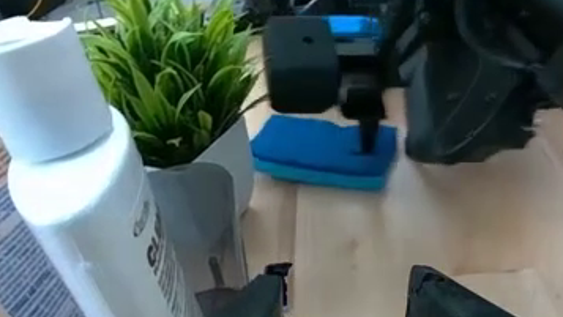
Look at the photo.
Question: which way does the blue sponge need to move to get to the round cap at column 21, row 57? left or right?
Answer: left

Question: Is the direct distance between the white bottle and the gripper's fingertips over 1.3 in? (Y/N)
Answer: Y

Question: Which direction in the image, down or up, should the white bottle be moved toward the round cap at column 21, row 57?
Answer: up

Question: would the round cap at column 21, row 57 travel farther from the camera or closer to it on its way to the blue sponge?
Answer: farther

